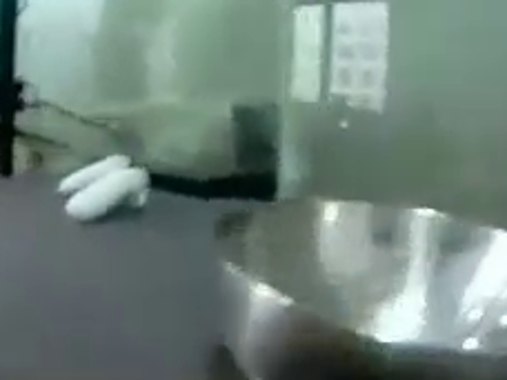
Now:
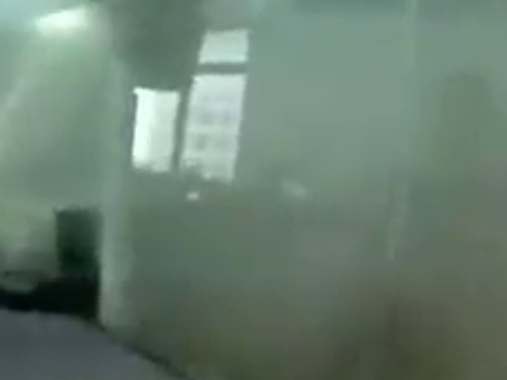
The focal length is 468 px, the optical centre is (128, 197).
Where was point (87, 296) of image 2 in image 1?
[266, 187]
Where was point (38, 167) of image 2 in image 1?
[212, 70]
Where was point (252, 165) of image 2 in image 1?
[417, 44]
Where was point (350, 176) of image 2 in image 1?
[504, 47]
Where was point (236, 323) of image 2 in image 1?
[412, 196]
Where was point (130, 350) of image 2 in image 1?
hidden
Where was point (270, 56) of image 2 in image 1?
out of view
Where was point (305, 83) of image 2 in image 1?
out of view
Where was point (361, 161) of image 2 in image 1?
out of view
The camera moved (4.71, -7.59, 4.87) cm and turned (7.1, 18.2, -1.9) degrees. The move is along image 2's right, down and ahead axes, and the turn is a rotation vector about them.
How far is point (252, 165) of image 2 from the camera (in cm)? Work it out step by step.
Match in image 1: (417, 44)
Lens distortion: too large to triangulate
Estimated depth ≈ 52.4 cm
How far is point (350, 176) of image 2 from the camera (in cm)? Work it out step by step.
Match in image 1: (504, 47)
Lens distortion: too large to triangulate
Estimated depth ≈ 43.8 cm
